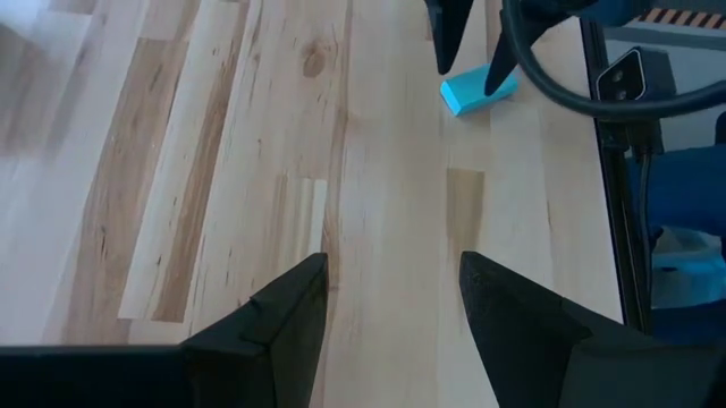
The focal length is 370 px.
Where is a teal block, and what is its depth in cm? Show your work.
Pixel: (462, 88)
Edge pixels: (472, 70), (485, 104)
Size in the image = sqrt((485 - 472)**2 + (104 - 70)**2) = 36 px
Actual size ~ 3.1 cm
Depth = focal length * actual size / size in the image = 370 * 3.1 / 36 = 31.9 cm
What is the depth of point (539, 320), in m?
0.067
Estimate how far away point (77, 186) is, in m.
0.275
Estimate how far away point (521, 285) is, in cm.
8.3
